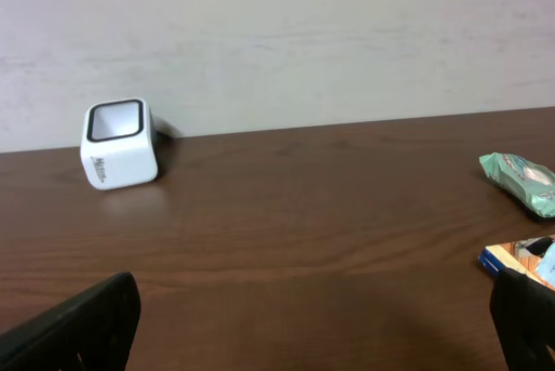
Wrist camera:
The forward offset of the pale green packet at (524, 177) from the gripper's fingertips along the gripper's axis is 11 inches.
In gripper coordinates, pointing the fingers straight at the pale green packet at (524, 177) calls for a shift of 9 inches right and 4 inches down.
